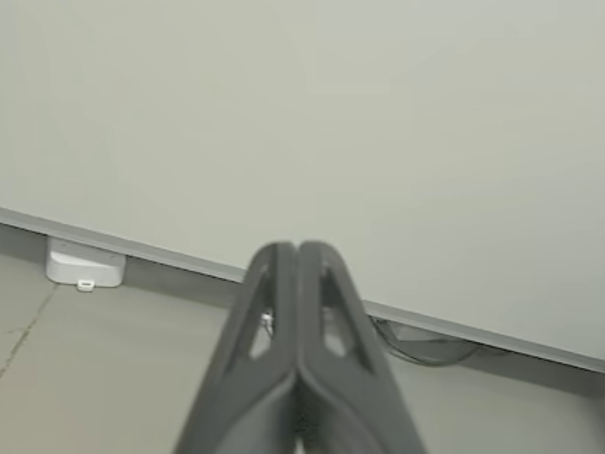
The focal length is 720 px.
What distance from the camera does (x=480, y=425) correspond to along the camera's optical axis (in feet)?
2.862

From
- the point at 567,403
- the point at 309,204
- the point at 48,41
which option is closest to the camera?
the point at 48,41

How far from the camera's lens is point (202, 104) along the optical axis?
2.489 ft

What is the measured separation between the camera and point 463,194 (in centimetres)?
80.6

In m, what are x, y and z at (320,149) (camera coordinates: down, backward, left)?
(-0.086, -0.782, -0.022)

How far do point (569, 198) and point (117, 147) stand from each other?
20.13 inches

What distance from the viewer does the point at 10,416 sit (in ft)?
2.266

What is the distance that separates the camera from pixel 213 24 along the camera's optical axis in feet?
2.346

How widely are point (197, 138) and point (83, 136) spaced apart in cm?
12.5

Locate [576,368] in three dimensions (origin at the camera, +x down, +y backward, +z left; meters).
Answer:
(0.205, -1.023, -0.399)

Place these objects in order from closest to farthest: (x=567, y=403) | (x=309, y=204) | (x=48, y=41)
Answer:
(x=48, y=41)
(x=309, y=204)
(x=567, y=403)

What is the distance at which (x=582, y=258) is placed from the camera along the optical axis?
2.774 feet

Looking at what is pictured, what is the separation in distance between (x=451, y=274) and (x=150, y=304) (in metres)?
0.371

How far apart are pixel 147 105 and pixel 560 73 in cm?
43.5

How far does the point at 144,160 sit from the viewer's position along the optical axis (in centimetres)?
79.6

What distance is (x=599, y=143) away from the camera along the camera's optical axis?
2.521 ft

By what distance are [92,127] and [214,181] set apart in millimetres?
144

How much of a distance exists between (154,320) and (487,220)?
0.411 meters

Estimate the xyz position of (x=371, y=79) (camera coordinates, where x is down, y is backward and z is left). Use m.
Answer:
(-0.154, -0.739, -0.074)

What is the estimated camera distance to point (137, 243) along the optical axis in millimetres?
850

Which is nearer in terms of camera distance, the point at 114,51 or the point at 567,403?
the point at 114,51

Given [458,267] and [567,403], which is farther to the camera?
[567,403]
